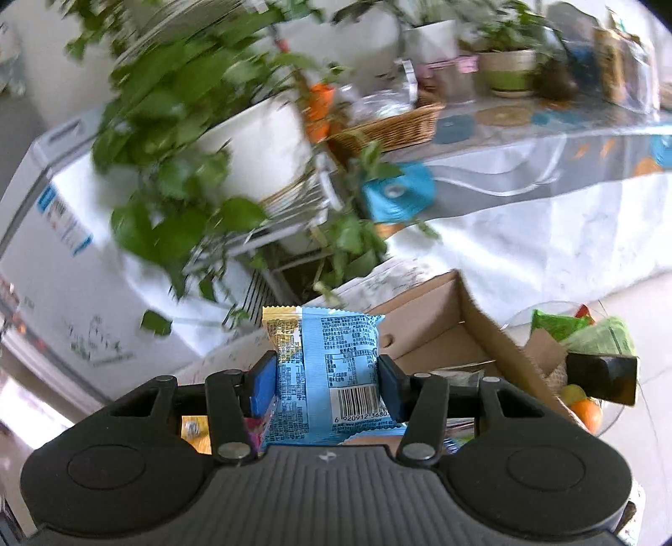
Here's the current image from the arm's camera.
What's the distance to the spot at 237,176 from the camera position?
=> 343 millimeters
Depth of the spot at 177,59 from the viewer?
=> 236 millimeters
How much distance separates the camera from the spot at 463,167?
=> 380 millimeters
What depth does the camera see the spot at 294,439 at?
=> 111 millimeters
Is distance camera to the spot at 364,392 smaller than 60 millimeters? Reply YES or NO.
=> NO
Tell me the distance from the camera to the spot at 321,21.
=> 420 millimeters
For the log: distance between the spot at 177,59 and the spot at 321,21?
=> 341 millimeters
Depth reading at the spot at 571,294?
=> 509 millimeters
